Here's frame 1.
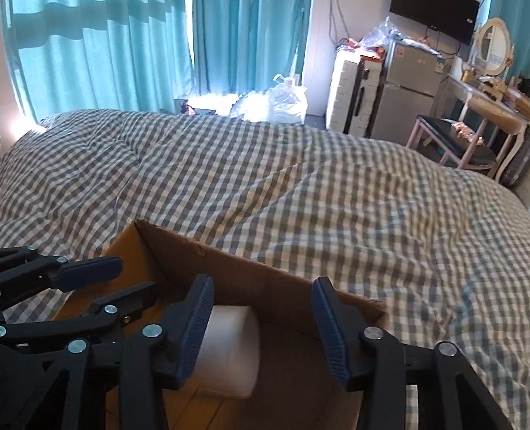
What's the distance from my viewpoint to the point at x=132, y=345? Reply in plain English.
About 69 millimeters from the camera.
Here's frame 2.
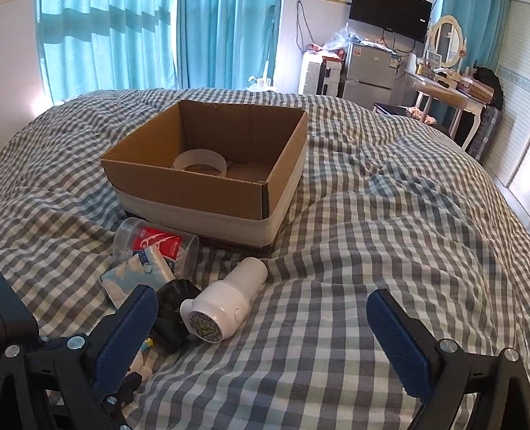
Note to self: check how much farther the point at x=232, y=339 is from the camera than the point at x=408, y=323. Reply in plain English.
Around 119 millimeters, I think.
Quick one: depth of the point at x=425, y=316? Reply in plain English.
Its depth is about 157 millimeters.
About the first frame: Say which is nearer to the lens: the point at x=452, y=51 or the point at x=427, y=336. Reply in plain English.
The point at x=427, y=336 is the nearer one.
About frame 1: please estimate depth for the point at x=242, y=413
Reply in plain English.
188 millimeters or so.
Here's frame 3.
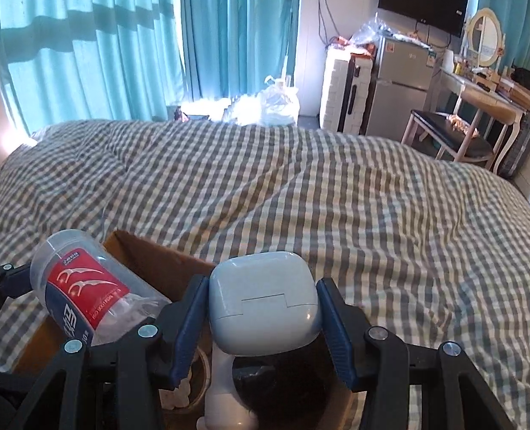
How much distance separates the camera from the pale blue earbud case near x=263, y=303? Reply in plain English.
I'd estimate 102 millimeters.
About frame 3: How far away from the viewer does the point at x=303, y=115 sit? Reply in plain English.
2081 millimeters, roughly.
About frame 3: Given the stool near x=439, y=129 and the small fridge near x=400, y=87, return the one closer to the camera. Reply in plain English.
Going with the stool.
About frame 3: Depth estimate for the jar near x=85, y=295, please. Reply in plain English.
Around 103 millimeters.
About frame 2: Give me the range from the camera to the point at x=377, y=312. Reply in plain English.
Looks like 95 millimeters.
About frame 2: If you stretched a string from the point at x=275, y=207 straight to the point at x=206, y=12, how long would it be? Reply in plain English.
Straight line: 2398 millimeters.
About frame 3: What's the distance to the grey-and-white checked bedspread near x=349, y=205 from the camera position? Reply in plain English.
Depth: 355 millimeters.
